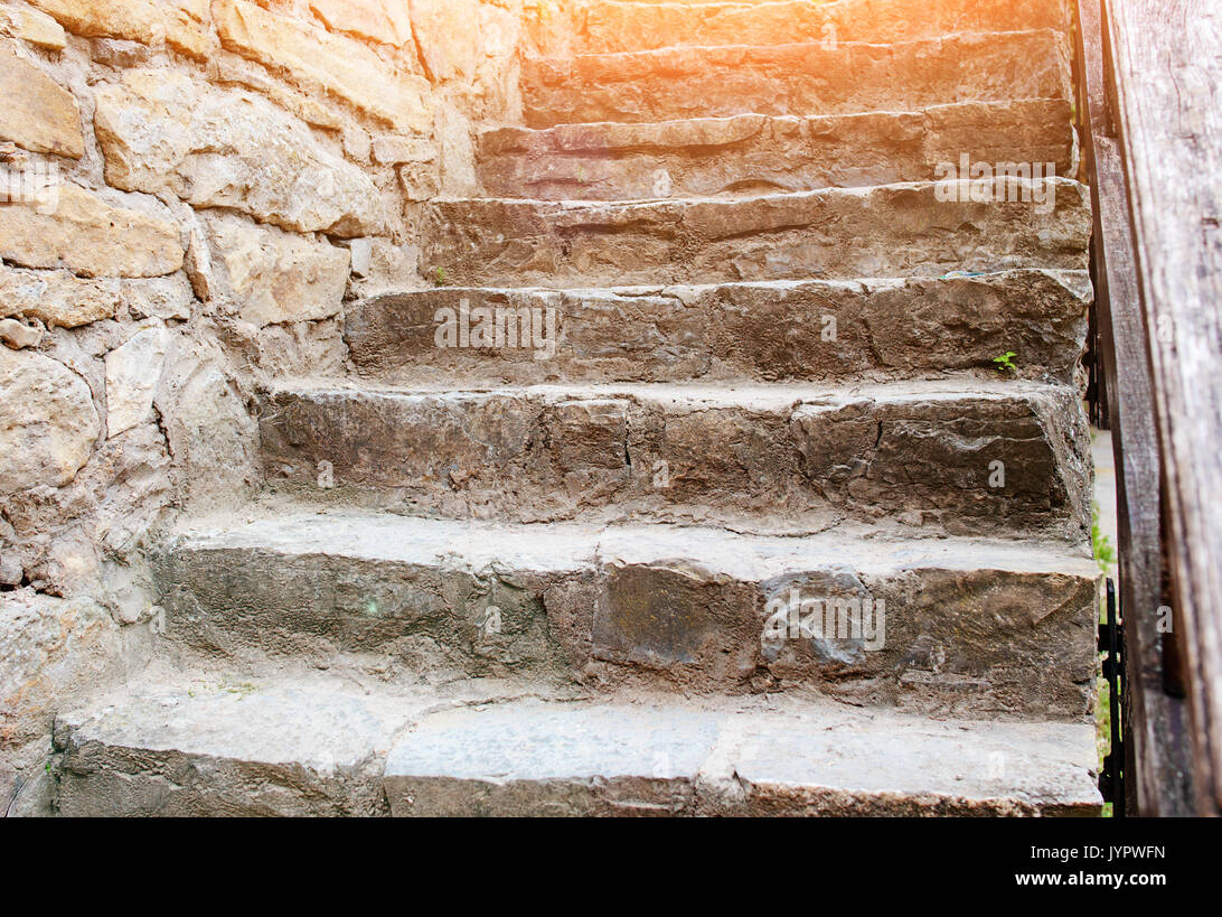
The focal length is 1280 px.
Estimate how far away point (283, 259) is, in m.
2.196
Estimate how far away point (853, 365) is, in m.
2.089
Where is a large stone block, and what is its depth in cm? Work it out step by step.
Pixel: (231, 155)
Opposite edges: (96, 108), (387, 218)
Size in pixels = sqrt((387 - 96)^2 + (218 - 108)^2) = 311 px
Physical size: about 50.4 cm
Depth = focal length * physical size / size in pixels = 1280 * 50.4 / 311 = 207.4 cm
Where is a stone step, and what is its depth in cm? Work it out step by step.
Pixel: (546, 751)
Opposite edges: (58, 744), (1091, 766)
Size in pixels = sqrt((1091 - 58)^2 + (766 - 744)^2) = 1033 px
Physical size: about 132.6 cm
Depth = focal length * physical size / size in pixels = 1280 * 132.6 / 1033 = 164.3 cm
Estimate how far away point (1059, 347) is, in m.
1.977
